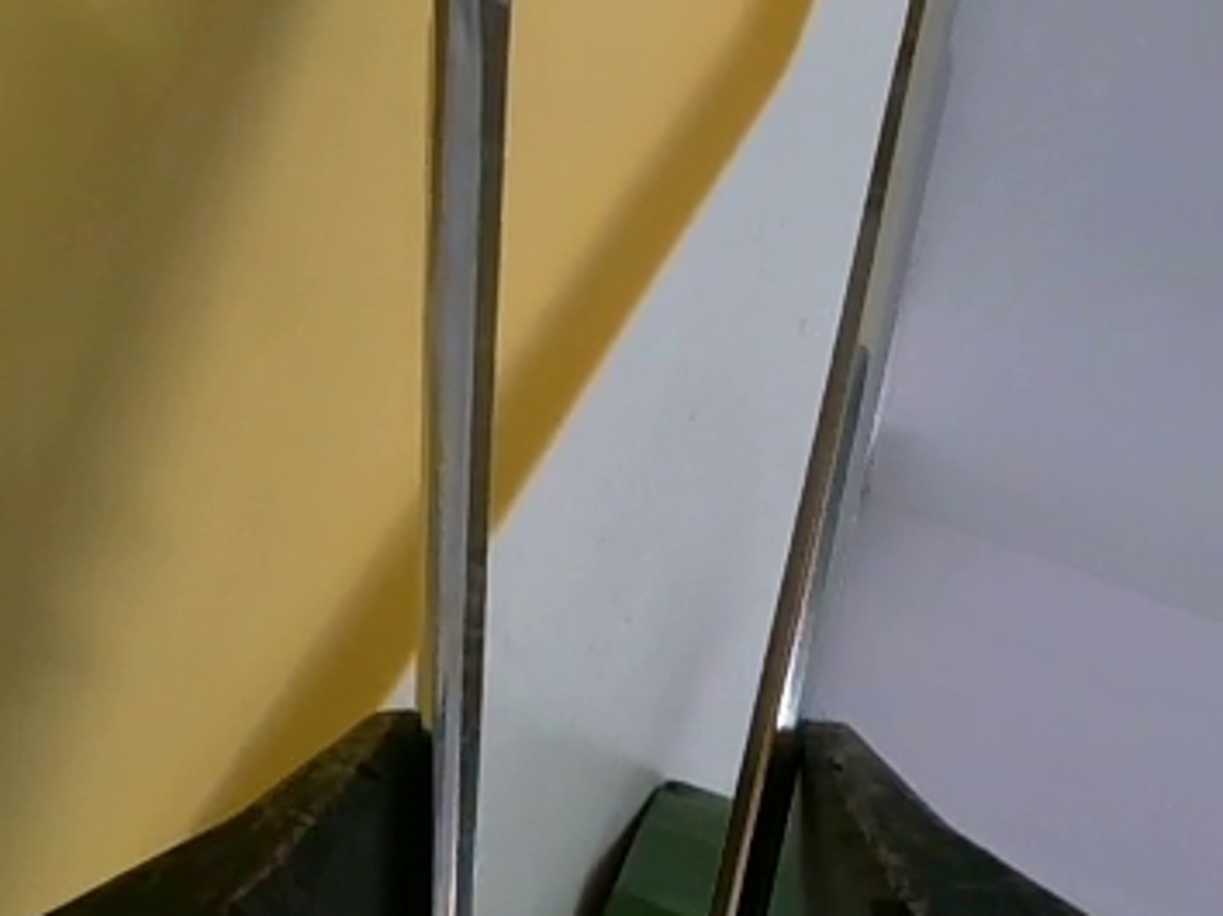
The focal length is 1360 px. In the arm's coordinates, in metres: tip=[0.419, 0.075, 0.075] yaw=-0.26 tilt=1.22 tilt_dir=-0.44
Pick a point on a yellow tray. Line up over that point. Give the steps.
Yellow tray: pixel (1, 146)
Spot straight below the gripper: (166, 590)
Gap right in the picture ~ 0.009 m (measured parallel to the ground, though from here the point appears left of the landing spot)
Gap up in the picture ~ 0.059 m
Picture right, in the arm's axes = (cos(yaw), sin(yaw)) = (cos(-0.26), sin(-0.26)) = (0.966, -0.257)
Picture up, in the arm's axes = (-sin(yaw), cos(yaw)) = (0.257, 0.966)
Move = gap right * picture right + gap up * picture up = 0.009 * (0.966, -0.257) + 0.059 * (0.257, 0.966) = (0.024, 0.055) m
Goal = tip + move = (0.419, 0.075) + (0.024, 0.055) = (0.443, 0.130) m
Distance to move = sqrt(0.024**2 + 0.055**2) = 0.060 m
Lined up before the move (within 0.02 m)? 0.060 >= 0.02, so no
